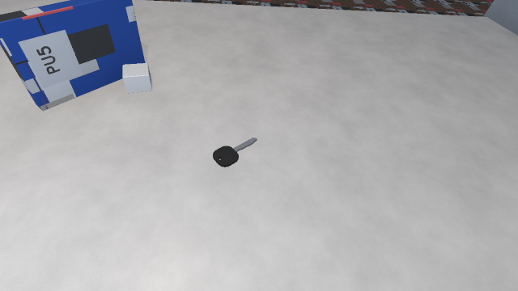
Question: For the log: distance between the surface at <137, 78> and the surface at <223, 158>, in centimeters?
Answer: Around 16.6 cm

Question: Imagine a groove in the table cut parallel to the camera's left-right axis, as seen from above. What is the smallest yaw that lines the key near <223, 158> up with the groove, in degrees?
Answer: Around 41°

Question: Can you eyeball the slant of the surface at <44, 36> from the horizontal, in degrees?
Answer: Around 90°

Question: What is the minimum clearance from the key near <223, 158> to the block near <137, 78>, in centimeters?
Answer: Around 14.3 cm

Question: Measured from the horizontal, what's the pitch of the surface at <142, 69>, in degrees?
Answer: Around 0°

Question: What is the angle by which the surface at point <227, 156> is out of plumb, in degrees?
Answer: Around 90°

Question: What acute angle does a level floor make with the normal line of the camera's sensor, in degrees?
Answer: Around 46°

